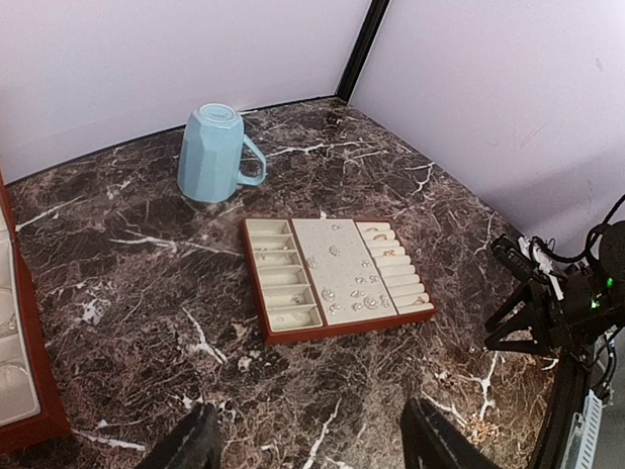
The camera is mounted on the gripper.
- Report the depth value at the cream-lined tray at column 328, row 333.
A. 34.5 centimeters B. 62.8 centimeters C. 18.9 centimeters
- A. 34.5 centimeters
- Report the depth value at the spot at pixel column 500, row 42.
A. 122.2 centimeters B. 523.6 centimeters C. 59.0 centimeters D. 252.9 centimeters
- C. 59.0 centimeters
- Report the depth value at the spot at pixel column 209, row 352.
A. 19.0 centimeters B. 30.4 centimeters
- B. 30.4 centimeters
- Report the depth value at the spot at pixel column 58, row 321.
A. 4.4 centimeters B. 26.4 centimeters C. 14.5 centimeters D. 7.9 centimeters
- B. 26.4 centimeters
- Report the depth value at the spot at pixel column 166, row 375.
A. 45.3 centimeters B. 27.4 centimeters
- B. 27.4 centimeters
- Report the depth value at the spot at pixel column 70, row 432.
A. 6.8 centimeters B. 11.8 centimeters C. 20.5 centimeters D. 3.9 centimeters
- C. 20.5 centimeters
